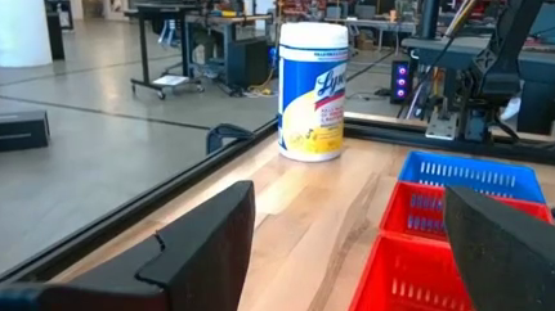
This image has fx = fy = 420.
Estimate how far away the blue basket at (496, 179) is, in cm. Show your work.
Real size ≈ 15.6 cm
Edges: (405, 164), (538, 185)
Size in pixels = √((538 - 405)² + (185 - 164)²) = 135 px
Depth = focal length × real size / size in pixels = 420 × 15.6 / 135 = 48.5 cm
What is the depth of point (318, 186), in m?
0.552
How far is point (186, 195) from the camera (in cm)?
51.9
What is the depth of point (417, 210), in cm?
46.0
